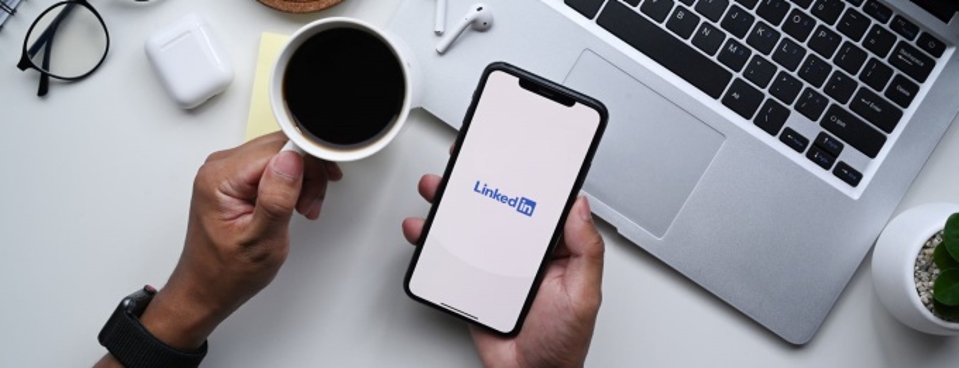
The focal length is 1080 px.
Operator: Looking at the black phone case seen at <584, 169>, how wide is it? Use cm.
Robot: Best guess: 7.9 cm.
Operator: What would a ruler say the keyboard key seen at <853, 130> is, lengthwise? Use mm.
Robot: It's about 43 mm long.
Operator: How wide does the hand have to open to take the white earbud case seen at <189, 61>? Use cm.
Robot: Maybe 4.4 cm.
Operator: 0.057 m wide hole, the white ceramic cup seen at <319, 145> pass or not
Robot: no
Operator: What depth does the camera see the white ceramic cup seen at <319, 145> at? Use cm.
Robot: Looks like 61.7 cm.
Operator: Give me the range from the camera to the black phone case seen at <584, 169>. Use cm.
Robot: Approximately 66.5 cm.
